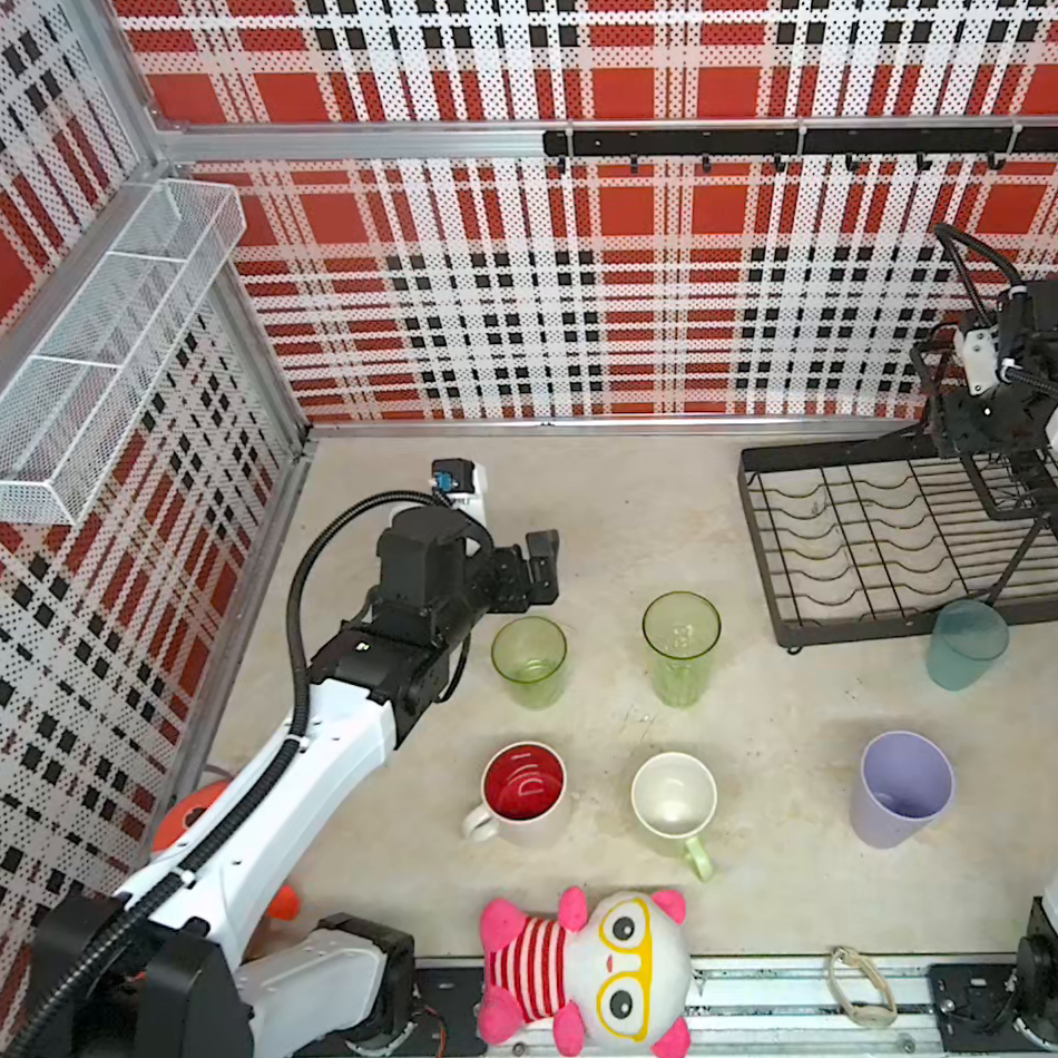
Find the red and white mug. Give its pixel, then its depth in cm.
(522, 782), 86.6 cm
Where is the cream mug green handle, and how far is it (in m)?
(675, 796), 0.871 m
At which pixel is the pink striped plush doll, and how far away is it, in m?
(616, 970), 0.700 m
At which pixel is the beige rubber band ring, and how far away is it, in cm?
(884, 1016), 73.0 cm
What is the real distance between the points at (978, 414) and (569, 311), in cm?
58.0
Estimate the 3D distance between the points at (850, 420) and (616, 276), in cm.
45.0
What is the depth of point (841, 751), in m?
0.943
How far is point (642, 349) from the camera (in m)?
1.197
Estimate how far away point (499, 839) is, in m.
0.844
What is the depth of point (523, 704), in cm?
94.6
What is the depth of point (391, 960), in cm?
65.1
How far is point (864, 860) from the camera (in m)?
0.842
